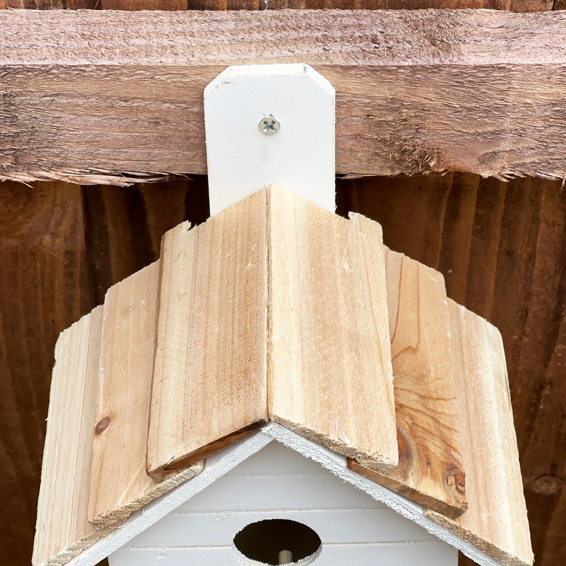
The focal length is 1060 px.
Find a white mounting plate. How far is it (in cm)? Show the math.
Position in the image: (279, 149)
Opposite edges: (264, 188), (272, 64)
Span in pixels = √((272 − 264)² + (188 − 64)²) = 124 px
Physical span ≈ 5.7 cm
Distance = focal length × physical span ÷ span in pixels = 1060 × 5.7 ÷ 124 = 48.7 cm
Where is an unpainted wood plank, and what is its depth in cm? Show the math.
Position in the image: (329, 330)
Opposite edges: (306, 201), (351, 456)
Span in pixels = √((351 − 306)² + (456 − 201)²) = 259 px
Physical span ≈ 11.2 cm
Distance = focal length × physical span ÷ span in pixels = 1060 × 11.2 ÷ 259 = 45.8 cm
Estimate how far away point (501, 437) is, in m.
0.53
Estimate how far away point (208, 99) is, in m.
0.48
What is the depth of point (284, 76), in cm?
46.9
